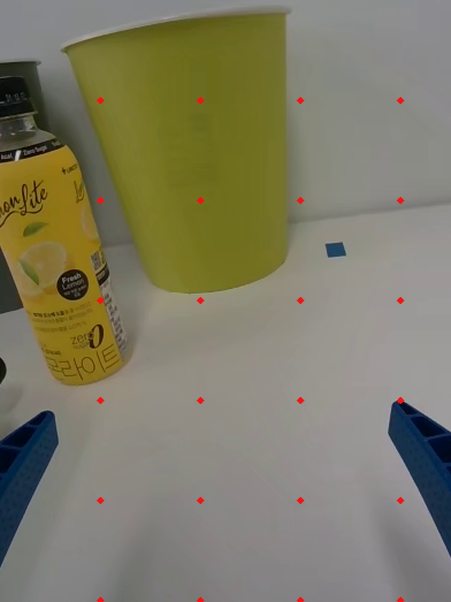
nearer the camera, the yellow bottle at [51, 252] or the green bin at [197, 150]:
The yellow bottle.
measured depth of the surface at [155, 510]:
230 millimeters.
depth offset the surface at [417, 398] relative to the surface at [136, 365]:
-77 millimeters.
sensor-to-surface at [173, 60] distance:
325 millimeters.
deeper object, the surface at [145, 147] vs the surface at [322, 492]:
The surface at [145, 147].
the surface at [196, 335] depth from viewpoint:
374 millimeters.
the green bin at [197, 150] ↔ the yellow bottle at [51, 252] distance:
151 millimeters.
